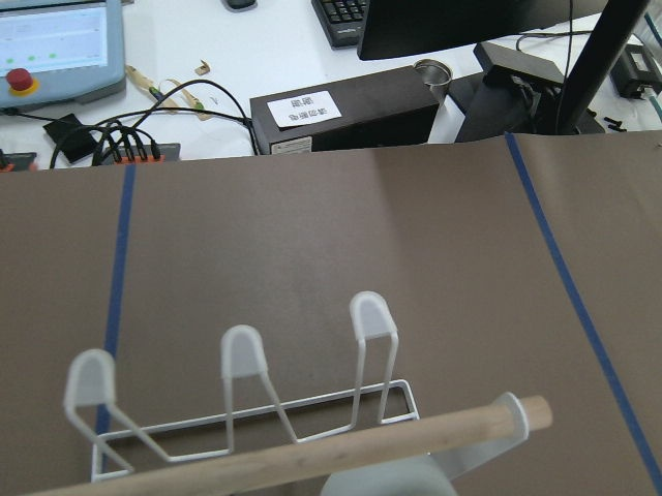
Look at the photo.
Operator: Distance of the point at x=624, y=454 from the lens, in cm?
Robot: 35.9 cm.
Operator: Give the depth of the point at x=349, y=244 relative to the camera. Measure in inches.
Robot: 17.5 in.
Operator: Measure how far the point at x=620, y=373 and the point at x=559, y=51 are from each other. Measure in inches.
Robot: 22.9 in.
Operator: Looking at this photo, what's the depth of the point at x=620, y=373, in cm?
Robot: 39.3 cm.
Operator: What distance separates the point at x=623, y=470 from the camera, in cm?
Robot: 35.3 cm.
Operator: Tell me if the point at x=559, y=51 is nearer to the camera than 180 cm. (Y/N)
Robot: Y.
